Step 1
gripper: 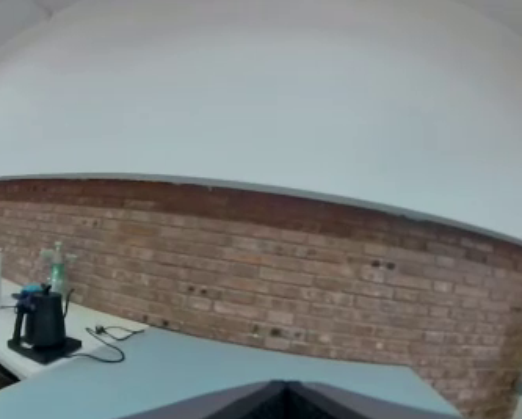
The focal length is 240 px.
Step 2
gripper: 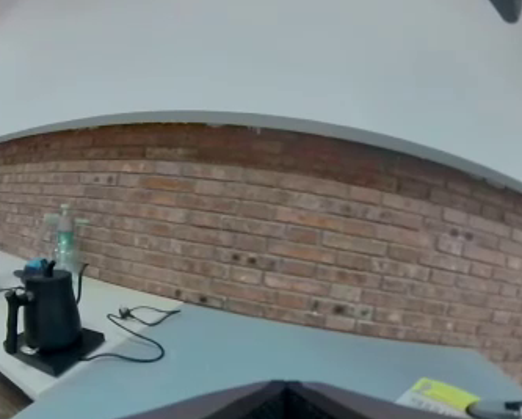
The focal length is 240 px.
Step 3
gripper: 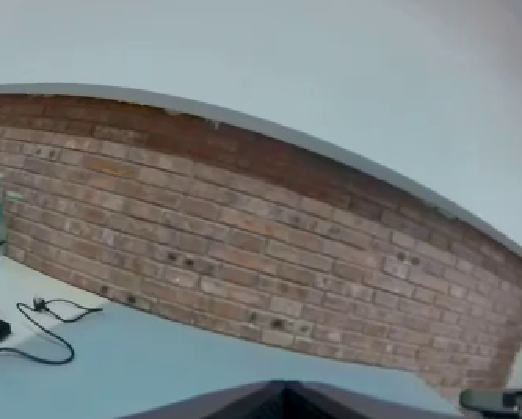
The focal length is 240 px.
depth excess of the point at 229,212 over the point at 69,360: 424 mm
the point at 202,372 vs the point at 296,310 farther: the point at 296,310
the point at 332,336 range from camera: 714 mm
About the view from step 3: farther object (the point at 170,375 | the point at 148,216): the point at 148,216
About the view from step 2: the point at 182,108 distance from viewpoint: 761 mm
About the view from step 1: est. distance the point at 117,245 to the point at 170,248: 297 mm
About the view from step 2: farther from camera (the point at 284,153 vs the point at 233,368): the point at 284,153
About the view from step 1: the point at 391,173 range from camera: 864 mm
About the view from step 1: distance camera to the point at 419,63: 986 mm
